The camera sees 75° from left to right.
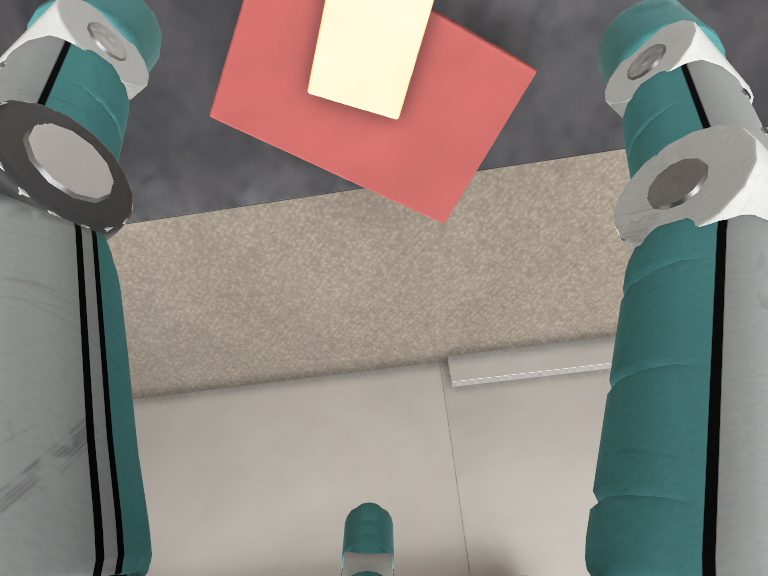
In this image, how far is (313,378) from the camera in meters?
1.230

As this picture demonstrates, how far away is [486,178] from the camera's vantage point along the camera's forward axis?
3.157ft

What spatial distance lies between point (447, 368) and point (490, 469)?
29.2 centimetres

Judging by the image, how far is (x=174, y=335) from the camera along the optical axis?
116.5 centimetres

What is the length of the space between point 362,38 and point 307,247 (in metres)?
0.761

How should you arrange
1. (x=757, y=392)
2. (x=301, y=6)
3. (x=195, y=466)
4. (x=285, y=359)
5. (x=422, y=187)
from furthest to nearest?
(x=285, y=359), (x=195, y=466), (x=422, y=187), (x=301, y=6), (x=757, y=392)

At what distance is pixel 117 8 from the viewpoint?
0.288ft

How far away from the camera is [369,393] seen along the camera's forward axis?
3.793ft

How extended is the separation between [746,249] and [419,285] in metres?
1.042

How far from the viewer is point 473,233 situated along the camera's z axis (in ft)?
3.364

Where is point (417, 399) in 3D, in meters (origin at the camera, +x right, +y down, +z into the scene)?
(0.074, 0.247, 1.117)

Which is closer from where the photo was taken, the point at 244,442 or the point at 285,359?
the point at 244,442

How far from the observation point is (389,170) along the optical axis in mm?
354

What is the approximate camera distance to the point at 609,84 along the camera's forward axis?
0.089m

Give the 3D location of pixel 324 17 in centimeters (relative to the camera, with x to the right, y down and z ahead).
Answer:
(-3.4, -15.7, 29.2)

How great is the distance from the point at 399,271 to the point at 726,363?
1029 millimetres

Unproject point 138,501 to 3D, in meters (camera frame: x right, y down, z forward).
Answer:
(-0.023, 0.020, 0.046)

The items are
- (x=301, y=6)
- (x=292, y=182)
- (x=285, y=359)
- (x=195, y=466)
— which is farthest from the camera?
(x=285, y=359)

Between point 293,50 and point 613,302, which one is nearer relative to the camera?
point 293,50

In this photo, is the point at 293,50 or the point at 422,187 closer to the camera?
the point at 293,50

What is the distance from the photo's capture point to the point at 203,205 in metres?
0.400

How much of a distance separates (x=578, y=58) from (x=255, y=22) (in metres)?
0.213

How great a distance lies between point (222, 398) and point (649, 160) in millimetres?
1262
